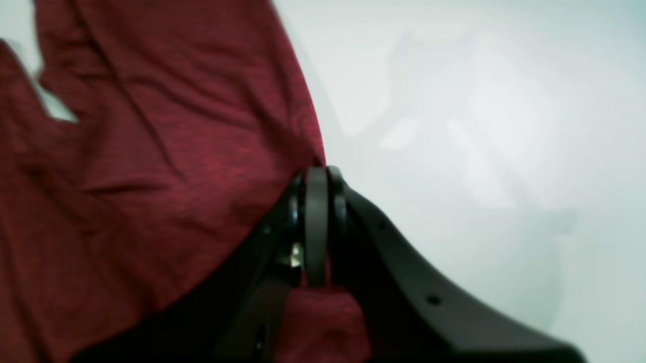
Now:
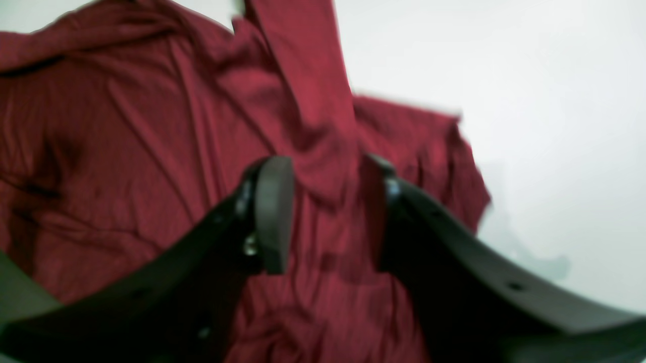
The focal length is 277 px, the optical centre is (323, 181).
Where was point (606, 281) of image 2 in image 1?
out of view
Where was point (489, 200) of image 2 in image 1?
out of view
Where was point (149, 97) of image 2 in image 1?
out of view
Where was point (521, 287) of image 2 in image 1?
on the gripper
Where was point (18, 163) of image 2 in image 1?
out of view
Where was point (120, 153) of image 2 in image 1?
out of view
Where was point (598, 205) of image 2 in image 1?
out of view
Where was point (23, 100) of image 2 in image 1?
out of view
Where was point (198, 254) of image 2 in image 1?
on the gripper
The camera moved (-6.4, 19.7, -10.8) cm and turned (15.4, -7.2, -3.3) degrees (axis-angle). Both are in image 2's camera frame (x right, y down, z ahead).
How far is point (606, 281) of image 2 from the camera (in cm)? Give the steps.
In image 1: out of view, so can't triangulate
Depth by eye ≈ 19.3 cm
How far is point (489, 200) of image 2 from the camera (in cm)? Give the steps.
In image 1: out of view, so can't triangulate
Depth by eye ≈ 21.7 cm
